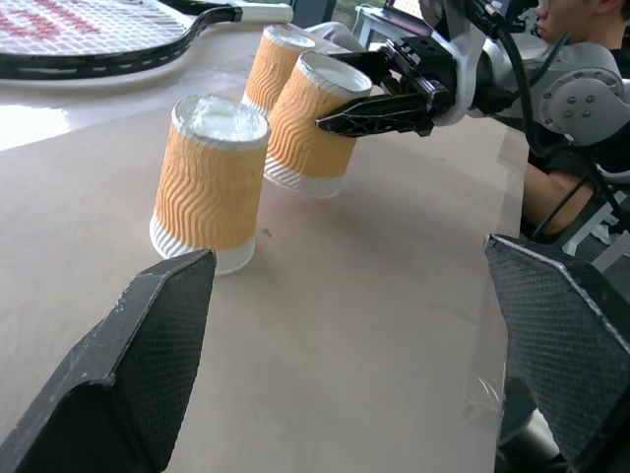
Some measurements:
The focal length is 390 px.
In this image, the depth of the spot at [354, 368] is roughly 0.207 m.
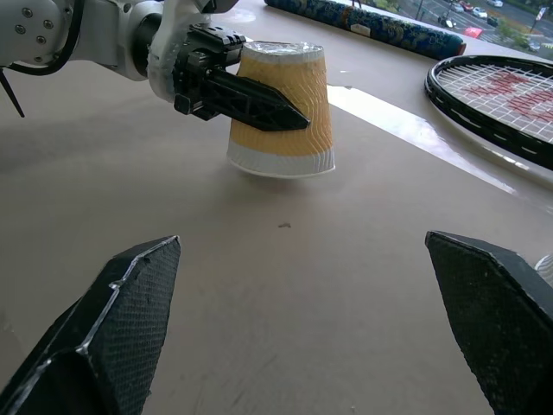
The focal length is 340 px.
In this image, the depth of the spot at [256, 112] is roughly 0.219 m.
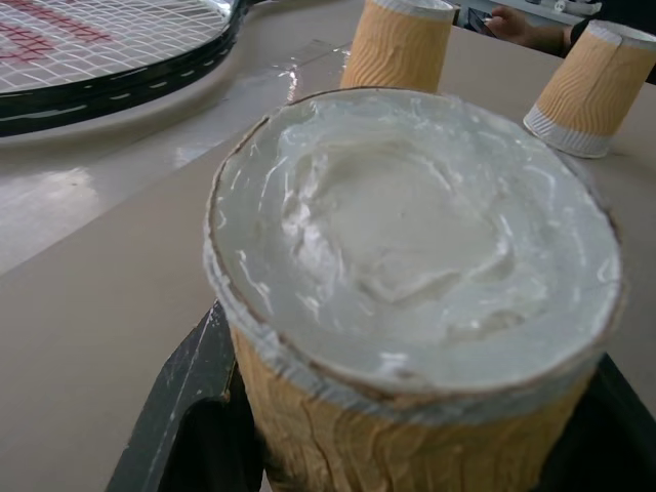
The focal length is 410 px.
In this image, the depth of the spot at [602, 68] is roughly 0.279 m.
